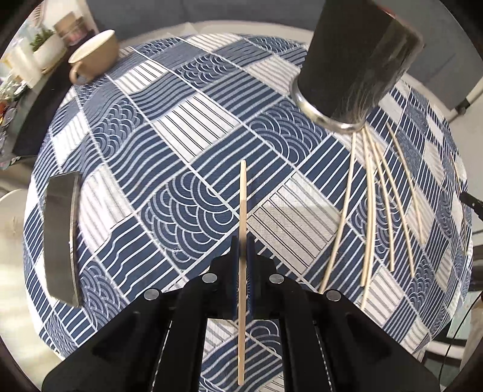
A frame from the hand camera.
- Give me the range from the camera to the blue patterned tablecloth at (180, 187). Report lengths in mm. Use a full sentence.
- The distance from the camera to the blue patterned tablecloth at (180, 187) is 169 millimeters.
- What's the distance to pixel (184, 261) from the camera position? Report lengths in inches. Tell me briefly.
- The distance from the camera to pixel (184, 261) is 6.0 inches.
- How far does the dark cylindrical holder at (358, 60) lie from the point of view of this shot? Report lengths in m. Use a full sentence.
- The dark cylindrical holder at (358, 60) appears at a camera distance of 0.104 meters.
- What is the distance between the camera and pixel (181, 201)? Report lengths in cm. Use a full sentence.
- Seen from the camera, pixel (181, 201) lies at a depth of 16.5 centimeters.
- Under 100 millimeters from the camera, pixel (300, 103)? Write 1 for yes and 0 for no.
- 0
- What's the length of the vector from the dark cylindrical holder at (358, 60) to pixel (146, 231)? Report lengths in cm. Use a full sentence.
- The distance separating the dark cylindrical holder at (358, 60) and pixel (146, 231) is roughly 24.9 centimeters.
